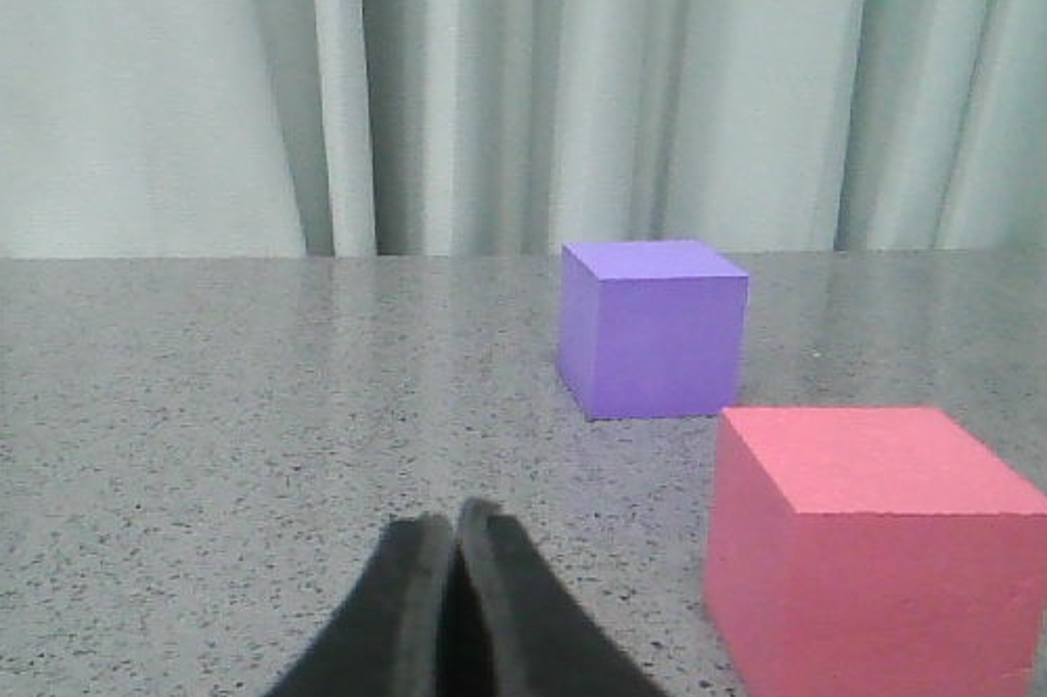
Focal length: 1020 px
The distance separating the purple cube at x=650, y=308 and the dusty pink cube at x=882, y=555 is roughly 184 mm.
The physical width of the purple cube at x=650, y=308 comes out to 79 mm.
